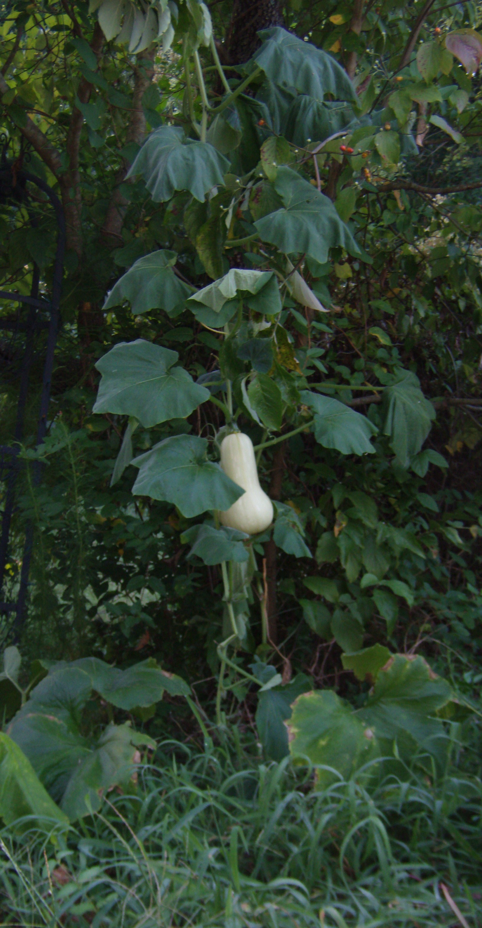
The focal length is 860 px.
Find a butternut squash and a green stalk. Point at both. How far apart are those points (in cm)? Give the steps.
Butternut squash: pixel (248, 479), depth ≈ 199.3 cm
Green stalk: pixel (189, 92), depth ≈ 208.9 cm
Offset in the image plane ≈ 95.3 cm
Depth offset = 208.9 − 199.3 = 9.6 cm
Distance = √(offset in the image plane² + depth offset²) = √(95.3² + 9.6²) = 95.8 cm
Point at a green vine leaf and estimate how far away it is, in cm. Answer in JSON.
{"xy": [146, 384], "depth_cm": 189.3}
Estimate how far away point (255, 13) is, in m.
2.569
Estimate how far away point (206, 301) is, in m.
1.899
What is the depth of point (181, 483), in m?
1.827
